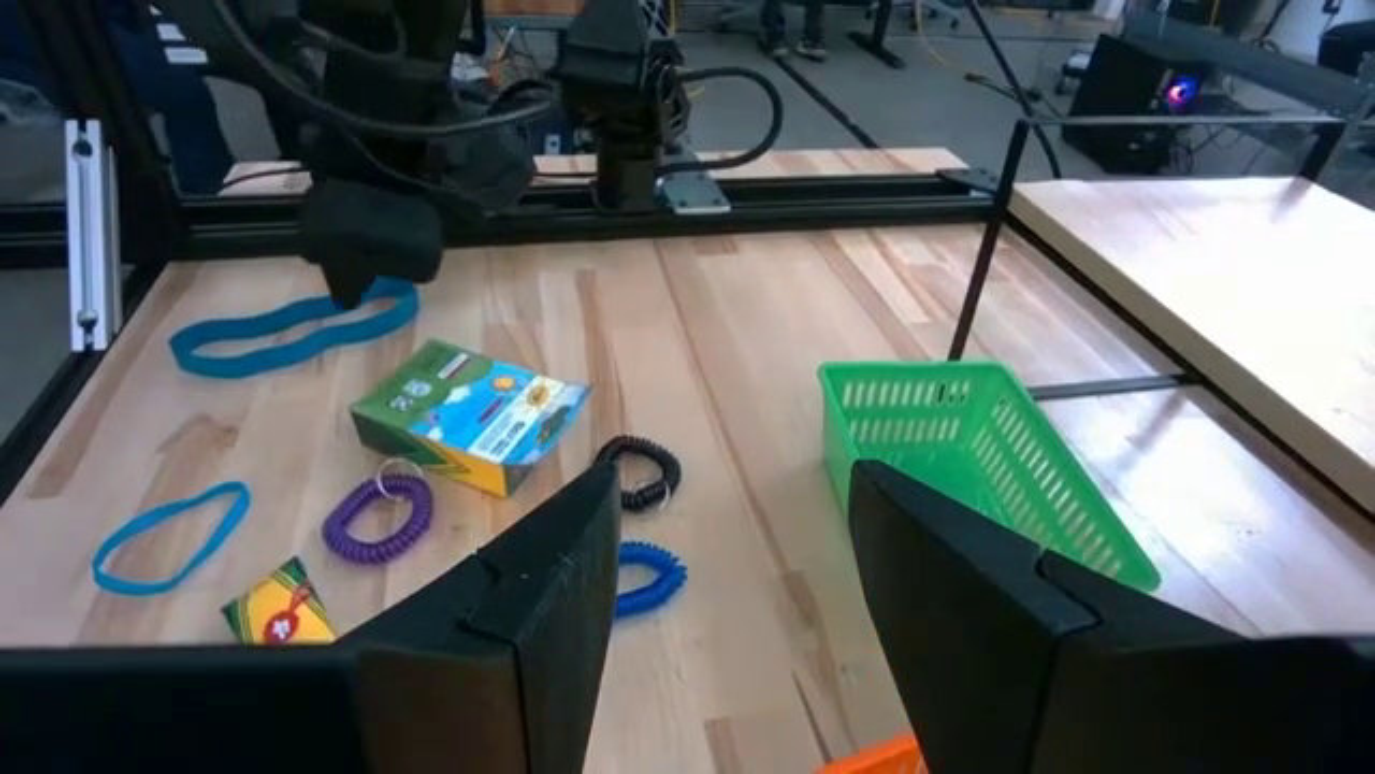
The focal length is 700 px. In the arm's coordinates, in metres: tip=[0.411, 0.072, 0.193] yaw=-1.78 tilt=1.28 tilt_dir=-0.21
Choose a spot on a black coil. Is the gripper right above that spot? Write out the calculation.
Black coil: at (641, 497)
Where the gripper would land: below the image
Error right in the image: about -0.034 m
Error up in the image: about 0.179 m
Image right, in the arm's axes = (cos(yaw), sin(yaw)) = (cos(-1.78), sin(-1.78)) = (-0.208, -0.978)
Image up, in the arm's axes = (-sin(yaw), cos(yaw)) = (0.978, -0.208)
Move = error right * image right + error up * image up = -0.034 * (-0.208, -0.978) + 0.179 * (0.978, -0.208) = (0.182, -0.004) m
Goal = tip + move = (0.411, 0.072) + (0.182, -0.004) = (0.593, 0.068) m
Distance to move = sqrt(0.182^2 + (-0.004)^2) = 0.182 m
Lined up (within 0.02 m)? 0.182 >= 0.02, so no
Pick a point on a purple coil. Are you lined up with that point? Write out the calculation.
Purple coil: at (409, 486)
Where the gripper would land: below the image
Error right in the image: about -0.154 m
Error up in the image: about 0.179 m
Image right, in the arm's axes = (cos(yaw), sin(yaw)) = (cos(-1.78), sin(-1.78)) = (-0.208, -0.978)
Image up, in the arm's axes = (-sin(yaw), cos(yaw)) = (0.978, -0.208)
Move = error right * image right + error up * image up = -0.154 * (-0.208, -0.978) + 0.179 * (0.978, -0.208) = (0.207, 0.113) m
Goal = tip + move = (0.411, 0.072) + (0.207, 0.113) = (0.618, 0.185) m
Distance to move = sqrt(0.207^2 + 0.113^2) = 0.236 m
Lined up (within 0.02 m)? 0.236 >= 0.02, so no
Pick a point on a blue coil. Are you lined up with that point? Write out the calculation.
Blue coil: at (647, 598)
Where the gripper would land: below the image
Error right in the image: about -0.027 m
Error up in the image: about 0.119 m
Image right, in the arm's axes = (cos(yaw), sin(yaw)) = (cos(-1.78), sin(-1.78)) = (-0.208, -0.978)
Image up, in the arm's axes = (-sin(yaw), cos(yaw)) = (0.978, -0.208)
Move = error right * image right + error up * image up = -0.027 * (-0.208, -0.978) + 0.119 * (0.978, -0.208) = (0.122, 0.002) m
Goal = tip + move = (0.411, 0.072) + (0.122, 0.002) = (0.533, 0.074) m
Distance to move = sqrt(0.122^2 + 0.002^2) = 0.122 m
Lined up (within 0.02 m)? 0.122 >= 0.02, so no
